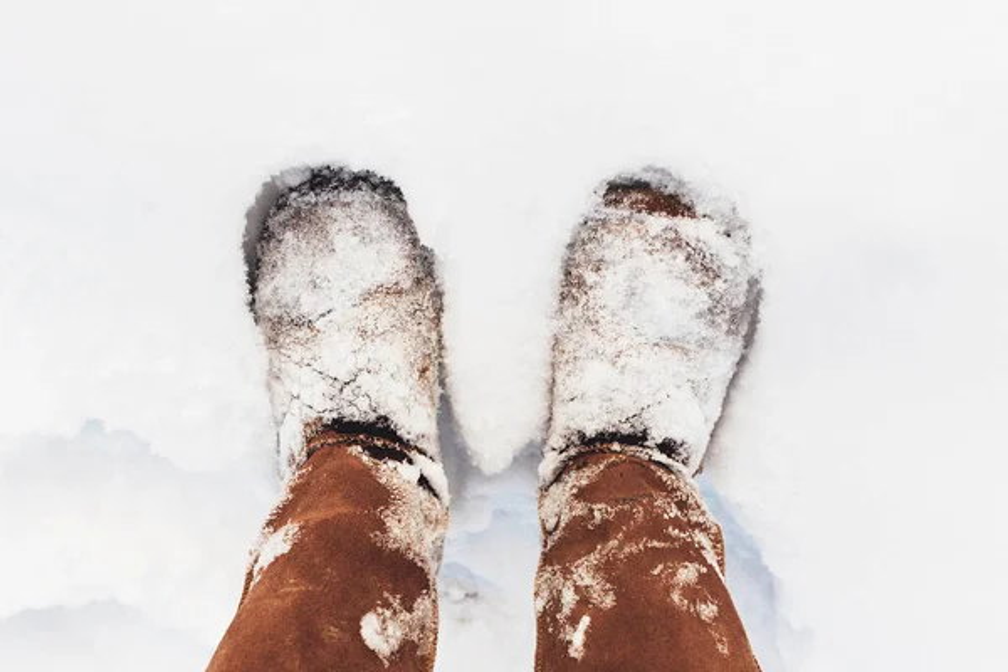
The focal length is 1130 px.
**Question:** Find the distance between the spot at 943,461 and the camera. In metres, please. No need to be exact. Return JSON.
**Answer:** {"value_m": 0.61}

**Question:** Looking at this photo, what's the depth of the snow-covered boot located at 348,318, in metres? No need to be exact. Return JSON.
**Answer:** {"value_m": 0.62}

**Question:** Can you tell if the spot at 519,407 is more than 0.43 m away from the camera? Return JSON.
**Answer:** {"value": true}

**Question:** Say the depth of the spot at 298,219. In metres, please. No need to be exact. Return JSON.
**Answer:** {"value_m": 0.63}

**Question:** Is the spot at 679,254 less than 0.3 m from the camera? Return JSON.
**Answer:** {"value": false}

